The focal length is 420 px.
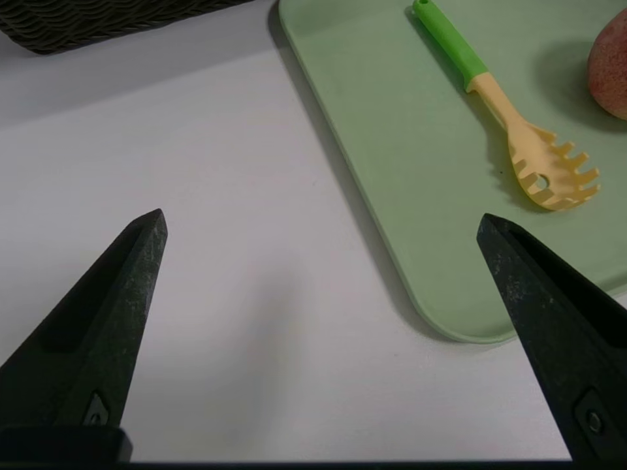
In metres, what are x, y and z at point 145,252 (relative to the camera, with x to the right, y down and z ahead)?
(-0.042, 0.004, 0.103)

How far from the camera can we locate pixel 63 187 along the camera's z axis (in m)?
0.239

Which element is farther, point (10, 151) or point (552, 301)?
point (10, 151)

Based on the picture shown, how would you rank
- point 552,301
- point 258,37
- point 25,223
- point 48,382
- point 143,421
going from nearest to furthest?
point 48,382, point 552,301, point 143,421, point 25,223, point 258,37

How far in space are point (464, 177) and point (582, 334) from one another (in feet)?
0.608

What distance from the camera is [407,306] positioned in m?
0.227

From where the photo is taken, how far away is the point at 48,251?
0.737 feet

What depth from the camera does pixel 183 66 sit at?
0.906 ft

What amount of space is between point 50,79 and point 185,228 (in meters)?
0.145

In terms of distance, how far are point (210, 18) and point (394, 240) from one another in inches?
8.02

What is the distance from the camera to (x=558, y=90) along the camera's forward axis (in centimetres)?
28.2

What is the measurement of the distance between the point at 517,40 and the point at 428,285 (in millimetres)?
191

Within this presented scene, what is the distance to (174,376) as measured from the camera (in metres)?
0.206

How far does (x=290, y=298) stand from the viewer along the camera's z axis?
22.4 cm

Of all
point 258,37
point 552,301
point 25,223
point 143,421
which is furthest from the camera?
point 258,37

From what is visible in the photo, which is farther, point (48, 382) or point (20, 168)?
point (20, 168)

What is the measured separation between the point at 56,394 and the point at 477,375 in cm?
20.2

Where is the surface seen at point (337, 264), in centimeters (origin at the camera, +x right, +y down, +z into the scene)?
(1.3, 1.6, 23.3)

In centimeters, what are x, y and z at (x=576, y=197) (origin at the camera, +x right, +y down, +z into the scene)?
(14.5, -2.1, 24.1)

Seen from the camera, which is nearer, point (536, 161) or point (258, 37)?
point (536, 161)

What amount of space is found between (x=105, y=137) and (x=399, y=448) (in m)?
0.241

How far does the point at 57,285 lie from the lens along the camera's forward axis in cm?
21.9

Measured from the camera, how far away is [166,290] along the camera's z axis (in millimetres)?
222
